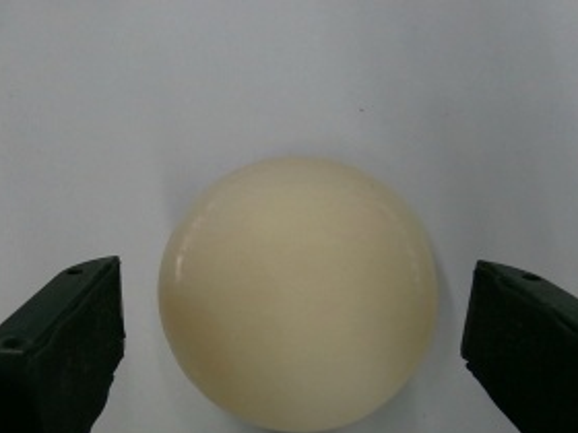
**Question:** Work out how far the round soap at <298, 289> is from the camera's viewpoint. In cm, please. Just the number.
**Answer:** 9.8

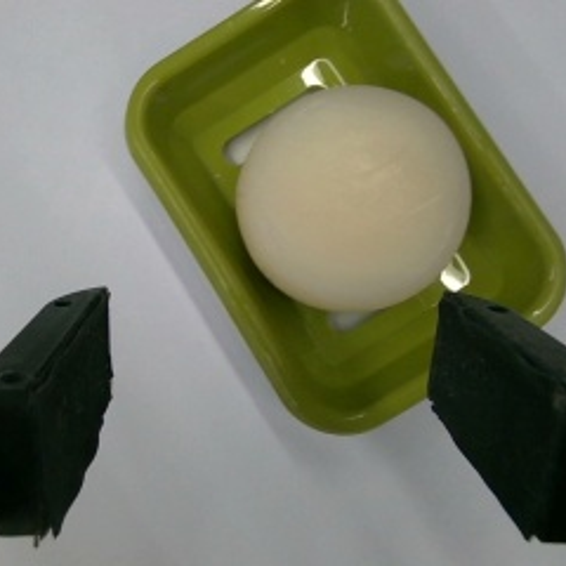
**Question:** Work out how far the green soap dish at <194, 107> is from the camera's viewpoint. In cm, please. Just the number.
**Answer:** 17.4

